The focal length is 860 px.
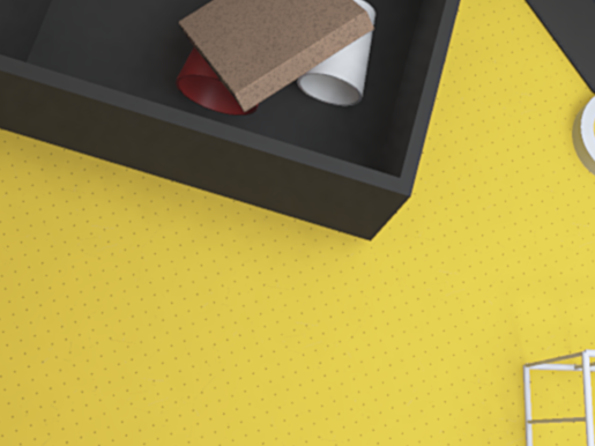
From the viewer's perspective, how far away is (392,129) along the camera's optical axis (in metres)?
0.870

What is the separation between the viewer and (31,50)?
2.888 ft

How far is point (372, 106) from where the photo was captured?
2.983 feet

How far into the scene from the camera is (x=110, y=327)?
82.6 cm

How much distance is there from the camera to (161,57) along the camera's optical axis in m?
0.895

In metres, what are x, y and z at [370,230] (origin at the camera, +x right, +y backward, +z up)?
(0.071, -0.839, -0.007)

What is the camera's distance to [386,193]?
722 mm

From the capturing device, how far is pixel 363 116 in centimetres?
90.5

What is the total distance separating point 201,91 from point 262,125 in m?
0.071

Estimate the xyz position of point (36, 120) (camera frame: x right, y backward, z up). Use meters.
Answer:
(-0.242, -0.800, 0.095)

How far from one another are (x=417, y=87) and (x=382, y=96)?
138 mm

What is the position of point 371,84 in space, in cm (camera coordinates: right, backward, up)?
(7.9, -91.5, 14.8)

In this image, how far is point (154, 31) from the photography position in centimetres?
90.1

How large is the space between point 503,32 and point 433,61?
0.808ft

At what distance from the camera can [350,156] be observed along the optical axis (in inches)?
35.15
